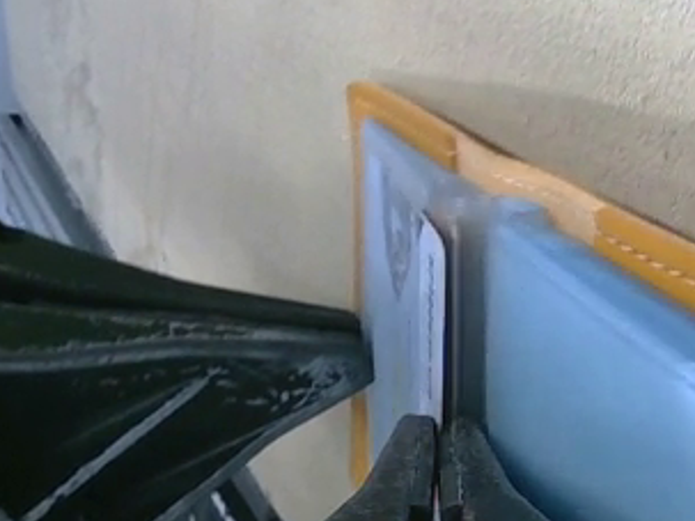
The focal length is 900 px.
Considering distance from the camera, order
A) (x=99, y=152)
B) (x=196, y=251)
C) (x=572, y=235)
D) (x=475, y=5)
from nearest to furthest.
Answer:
(x=572, y=235), (x=475, y=5), (x=196, y=251), (x=99, y=152)

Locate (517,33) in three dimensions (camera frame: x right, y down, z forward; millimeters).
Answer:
(29, -38, 154)

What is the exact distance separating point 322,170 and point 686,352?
14.2cm

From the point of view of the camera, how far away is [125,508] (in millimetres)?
200

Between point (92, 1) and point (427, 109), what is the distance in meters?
0.28

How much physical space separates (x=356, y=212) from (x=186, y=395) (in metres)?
0.06

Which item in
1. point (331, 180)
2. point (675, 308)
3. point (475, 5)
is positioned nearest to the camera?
point (675, 308)

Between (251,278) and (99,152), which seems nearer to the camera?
(251,278)

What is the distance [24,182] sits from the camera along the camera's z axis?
0.65 metres

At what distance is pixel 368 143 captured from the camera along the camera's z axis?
0.19m

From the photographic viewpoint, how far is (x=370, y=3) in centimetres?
19.8

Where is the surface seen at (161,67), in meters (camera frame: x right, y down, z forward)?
(-0.066, -0.069, 0.340)

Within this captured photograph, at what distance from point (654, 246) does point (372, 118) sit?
0.275 ft

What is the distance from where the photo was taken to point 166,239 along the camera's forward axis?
1.210 ft

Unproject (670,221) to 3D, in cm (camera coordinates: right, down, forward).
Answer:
(4.7, -0.6, 12.7)

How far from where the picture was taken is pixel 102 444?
0.625 feet

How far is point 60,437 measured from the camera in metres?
0.19

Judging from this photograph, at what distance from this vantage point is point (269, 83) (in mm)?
253

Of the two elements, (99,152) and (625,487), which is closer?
(625,487)

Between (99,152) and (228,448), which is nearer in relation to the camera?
(228,448)

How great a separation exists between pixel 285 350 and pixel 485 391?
0.198ft

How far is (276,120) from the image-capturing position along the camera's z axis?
0.25 metres

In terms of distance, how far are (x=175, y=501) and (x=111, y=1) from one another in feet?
0.83
